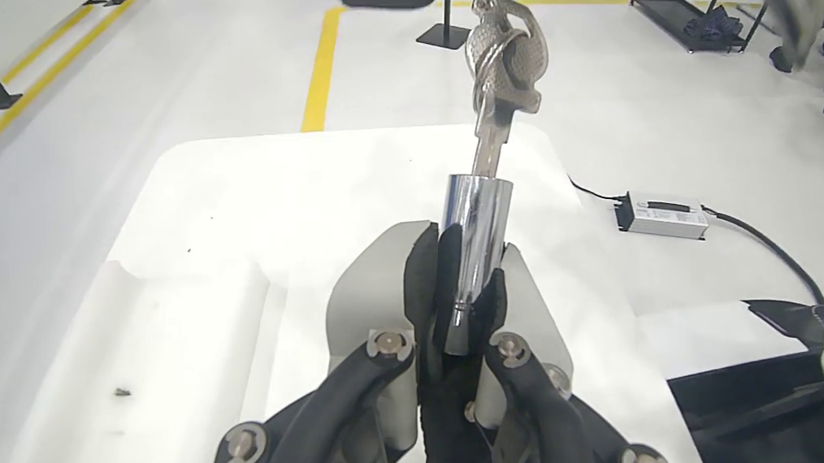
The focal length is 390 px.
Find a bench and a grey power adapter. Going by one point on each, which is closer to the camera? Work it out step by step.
Bench: at (255, 185), depth ~ 53.3 cm
Grey power adapter: at (668, 215), depth ~ 128.2 cm
Compare the depths: 53.3 < 128.2
Answer: bench
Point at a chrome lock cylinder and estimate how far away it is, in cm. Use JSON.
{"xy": [474, 232], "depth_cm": 10.6}
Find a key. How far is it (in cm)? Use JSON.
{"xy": [509, 57], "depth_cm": 10.5}
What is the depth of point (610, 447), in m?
0.076
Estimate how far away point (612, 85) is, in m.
1.972
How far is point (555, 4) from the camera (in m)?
2.679
